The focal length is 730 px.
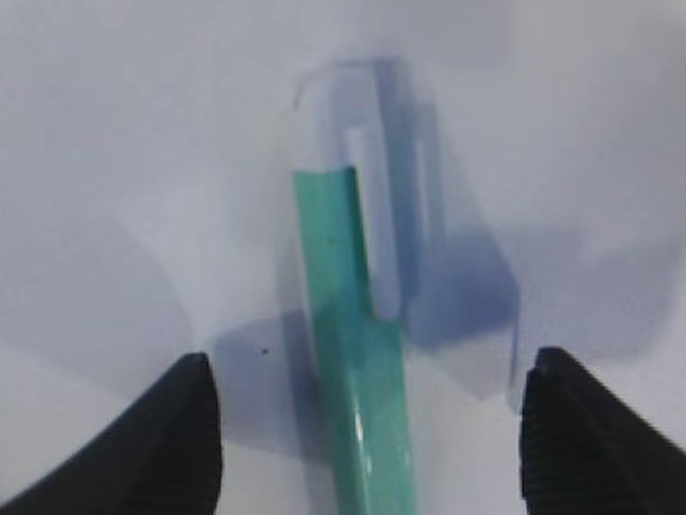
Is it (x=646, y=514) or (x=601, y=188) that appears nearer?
(x=646, y=514)

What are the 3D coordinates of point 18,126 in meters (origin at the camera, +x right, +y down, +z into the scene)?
(-0.047, -0.019, 0.109)

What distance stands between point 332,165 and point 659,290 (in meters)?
0.061

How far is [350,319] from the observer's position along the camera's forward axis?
11.1cm

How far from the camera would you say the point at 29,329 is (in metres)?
0.122

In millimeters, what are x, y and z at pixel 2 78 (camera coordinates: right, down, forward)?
(-48, -26, 107)

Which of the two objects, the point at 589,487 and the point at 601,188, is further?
the point at 601,188

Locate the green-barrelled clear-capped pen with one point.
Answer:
[361,383]

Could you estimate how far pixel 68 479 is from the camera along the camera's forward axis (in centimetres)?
8.4

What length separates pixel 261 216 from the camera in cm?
11.5

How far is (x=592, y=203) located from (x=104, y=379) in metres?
0.085

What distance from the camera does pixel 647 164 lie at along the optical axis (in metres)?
0.113

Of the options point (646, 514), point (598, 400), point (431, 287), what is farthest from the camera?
point (431, 287)

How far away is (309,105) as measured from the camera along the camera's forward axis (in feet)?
0.328

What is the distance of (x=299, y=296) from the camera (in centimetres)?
12.1

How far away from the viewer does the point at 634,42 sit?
0.106m

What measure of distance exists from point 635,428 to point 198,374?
0.060 m

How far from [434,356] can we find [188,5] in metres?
0.068
